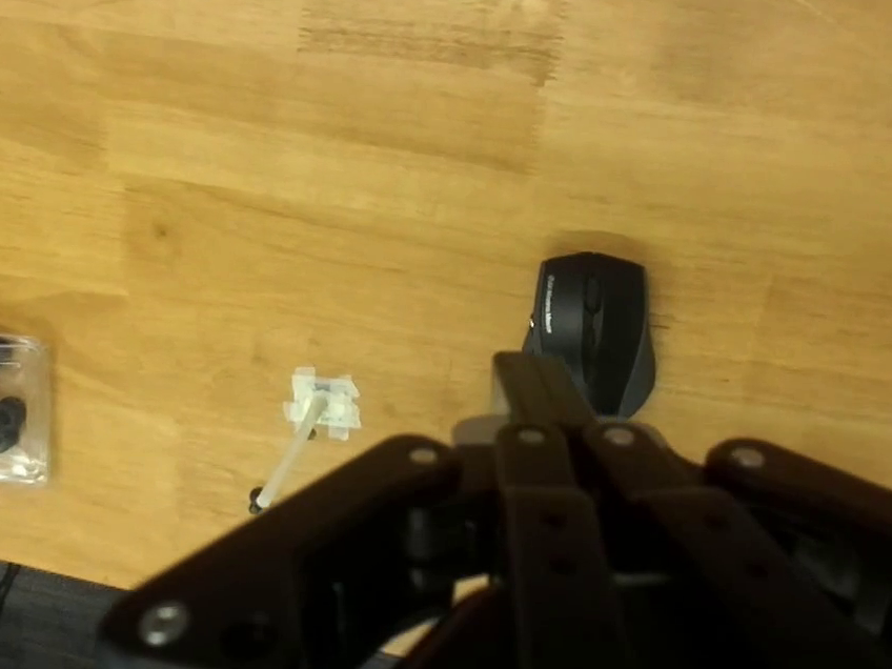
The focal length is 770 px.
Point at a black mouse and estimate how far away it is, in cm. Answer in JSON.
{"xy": [588, 317], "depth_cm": 40.9}
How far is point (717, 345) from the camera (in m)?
0.42
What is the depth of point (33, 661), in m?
1.73
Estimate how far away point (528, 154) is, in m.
0.41
